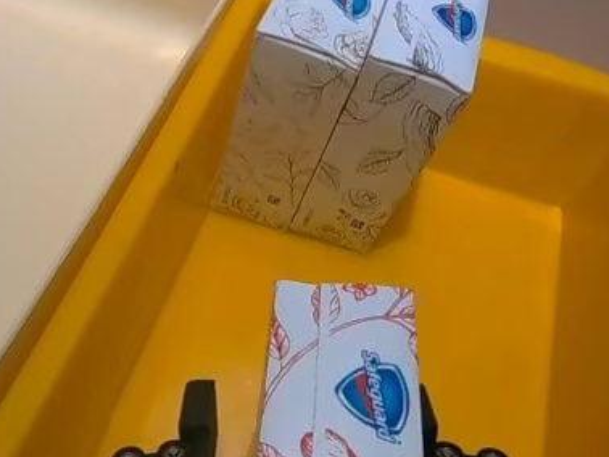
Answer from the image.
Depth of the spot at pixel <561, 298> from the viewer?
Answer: 0.276 m
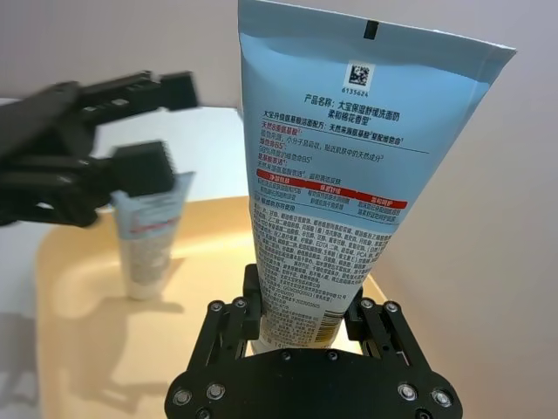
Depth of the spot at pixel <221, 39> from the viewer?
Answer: 0.662 m
